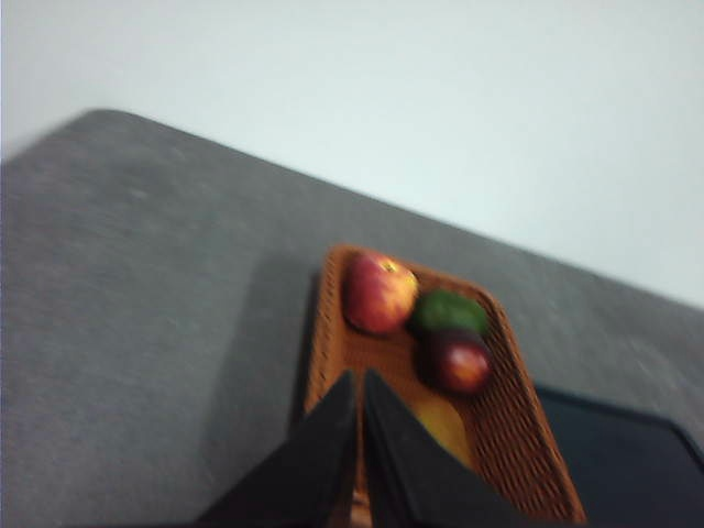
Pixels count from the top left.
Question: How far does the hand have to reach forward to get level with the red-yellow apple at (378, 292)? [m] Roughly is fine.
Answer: 0.31 meters

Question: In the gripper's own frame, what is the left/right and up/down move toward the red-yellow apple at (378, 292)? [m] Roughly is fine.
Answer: 0.02 meters to the right, then 0.11 meters down

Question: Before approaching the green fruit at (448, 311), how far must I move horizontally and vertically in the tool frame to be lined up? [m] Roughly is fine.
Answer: 0.08 meters to the right, then 0.14 meters down

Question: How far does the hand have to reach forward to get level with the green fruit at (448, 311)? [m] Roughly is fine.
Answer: 0.33 meters

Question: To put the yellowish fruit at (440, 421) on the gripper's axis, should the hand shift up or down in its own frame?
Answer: down

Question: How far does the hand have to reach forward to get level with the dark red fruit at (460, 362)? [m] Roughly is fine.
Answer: 0.27 meters

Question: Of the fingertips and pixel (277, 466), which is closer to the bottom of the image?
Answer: pixel (277, 466)

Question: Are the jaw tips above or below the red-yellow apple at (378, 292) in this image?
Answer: below

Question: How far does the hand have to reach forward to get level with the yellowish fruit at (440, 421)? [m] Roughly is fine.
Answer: 0.19 meters

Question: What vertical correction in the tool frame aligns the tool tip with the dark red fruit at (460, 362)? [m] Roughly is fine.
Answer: 0.16 meters down

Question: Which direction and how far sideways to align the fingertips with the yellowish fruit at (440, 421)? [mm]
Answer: 56 millimeters to the right

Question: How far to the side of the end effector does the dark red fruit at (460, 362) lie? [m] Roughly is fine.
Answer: 0.08 meters to the right

